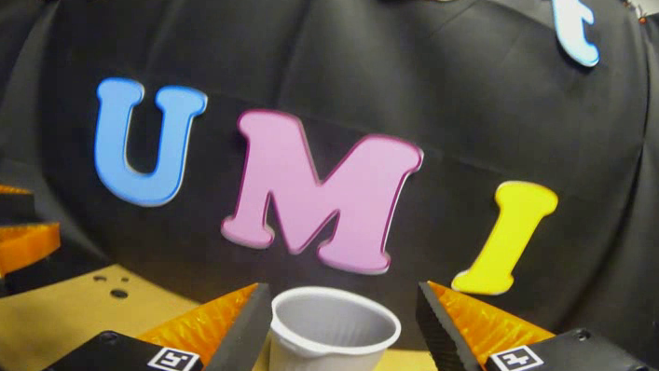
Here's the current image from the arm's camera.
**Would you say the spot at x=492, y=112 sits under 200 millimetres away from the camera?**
nope

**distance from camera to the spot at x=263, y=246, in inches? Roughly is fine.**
22 inches

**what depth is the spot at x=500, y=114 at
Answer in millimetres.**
456 millimetres

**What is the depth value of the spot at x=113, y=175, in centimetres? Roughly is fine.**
53 centimetres

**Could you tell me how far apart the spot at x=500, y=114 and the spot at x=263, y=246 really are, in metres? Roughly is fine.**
0.53 metres

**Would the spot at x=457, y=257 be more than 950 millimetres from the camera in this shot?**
nope

